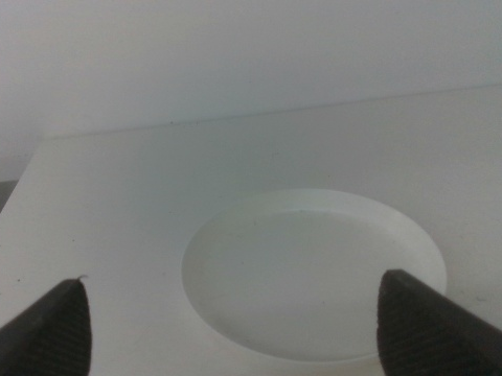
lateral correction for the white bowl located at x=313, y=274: Right by 65 mm.
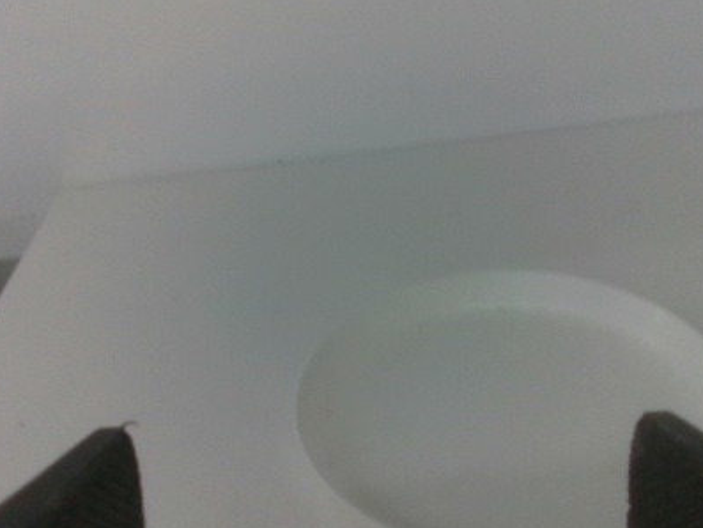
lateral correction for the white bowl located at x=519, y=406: Right by 66 mm.
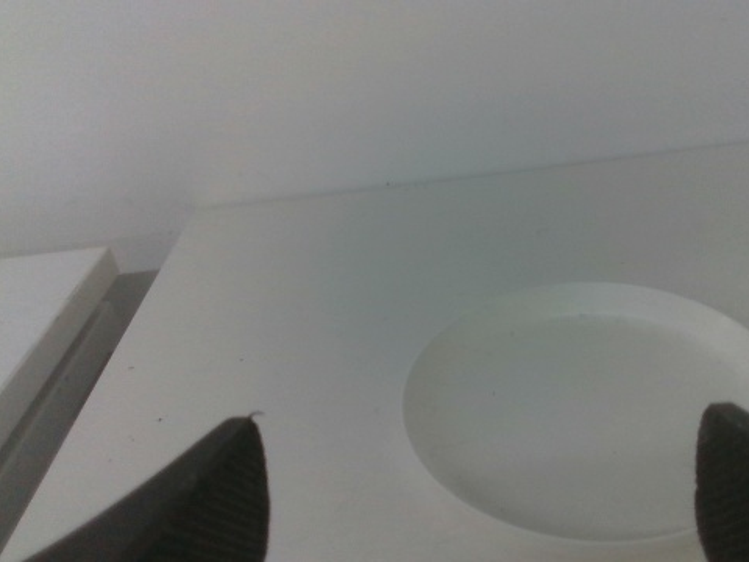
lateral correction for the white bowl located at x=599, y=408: Right by 65 mm.
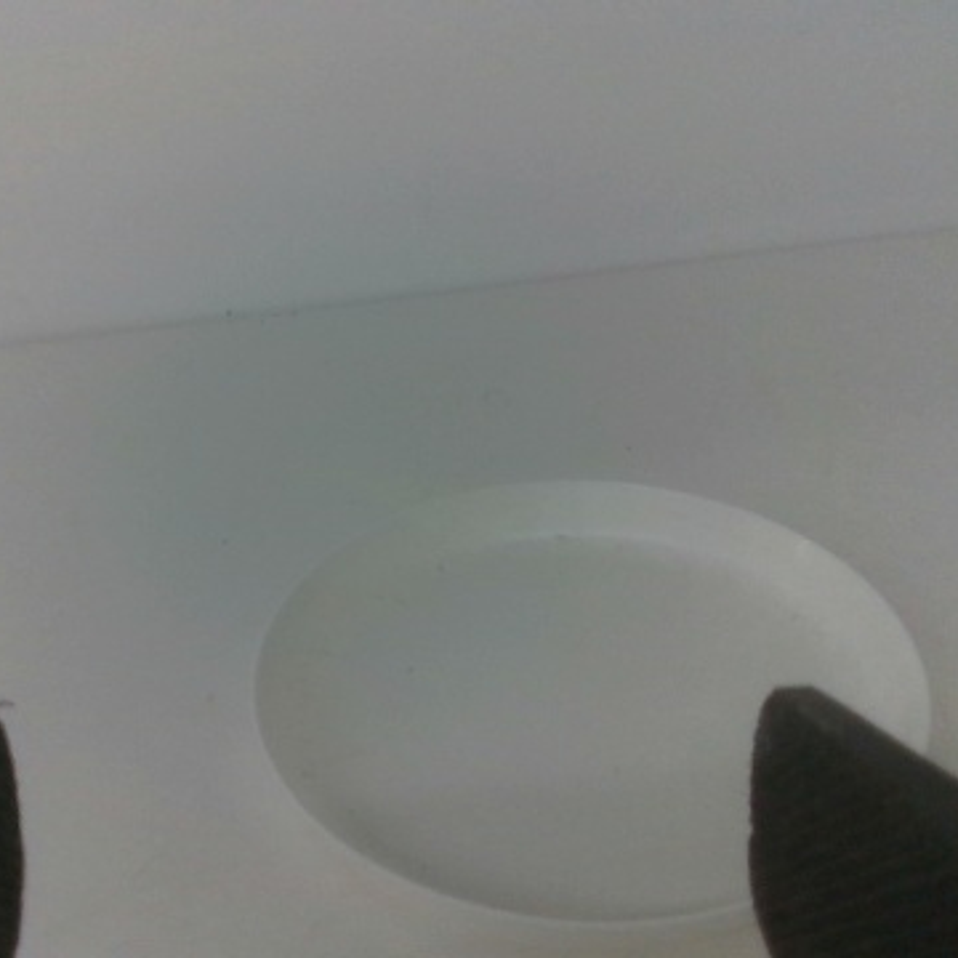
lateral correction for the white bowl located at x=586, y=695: Right by 65 mm.
